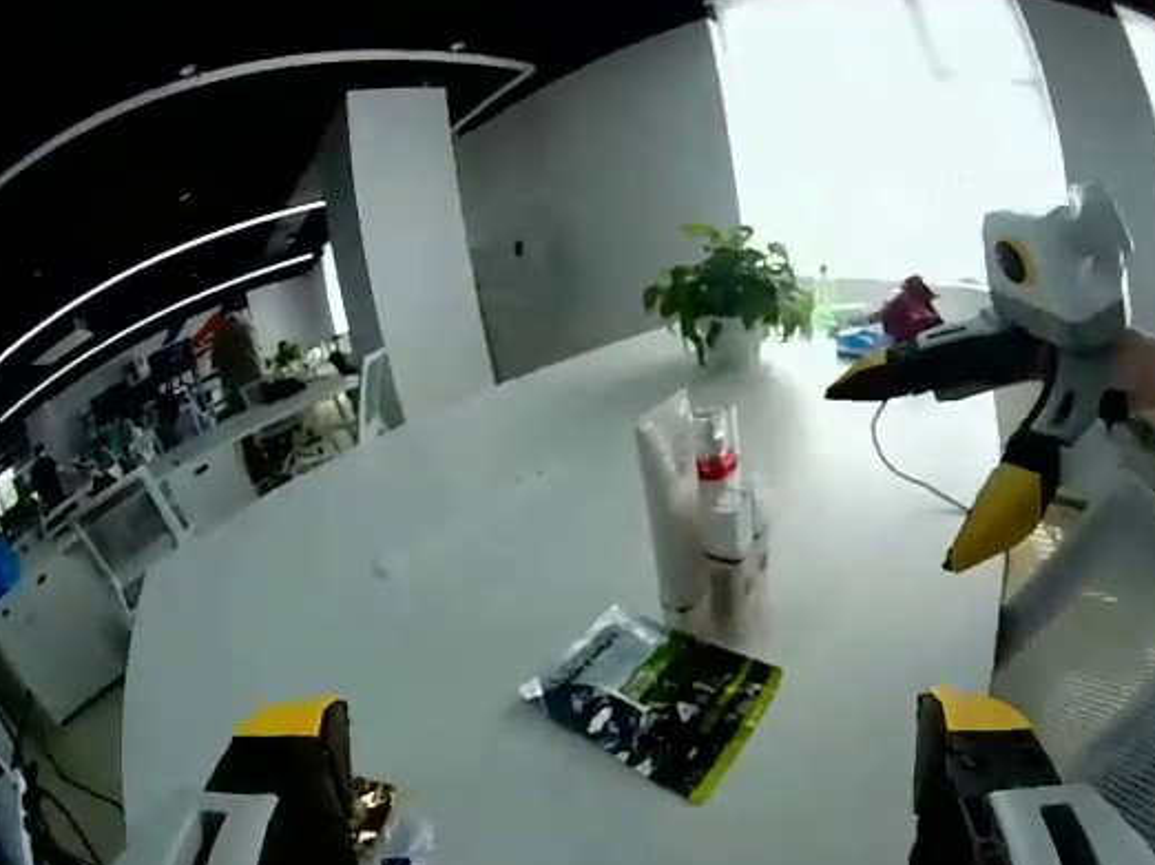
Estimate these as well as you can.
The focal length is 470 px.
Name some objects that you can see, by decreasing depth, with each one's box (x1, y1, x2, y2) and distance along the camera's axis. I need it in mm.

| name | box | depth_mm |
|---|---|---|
| gray mesh chair | [356, 347, 392, 445] | 1763 |
| blue plastic packet | [834, 325, 887, 358] | 1045 |
| dark red object | [878, 274, 943, 343] | 991 |
| green potted plant | [644, 223, 814, 369] | 964 |
| clear bottle | [693, 405, 741, 527] | 337 |
| clear bottle | [741, 478, 770, 575] | 329 |
| clear bottle | [701, 489, 752, 630] | 307 |
| black green packet | [520, 606, 781, 805] | 295 |
| white squeeze tube | [635, 392, 706, 615] | 287 |

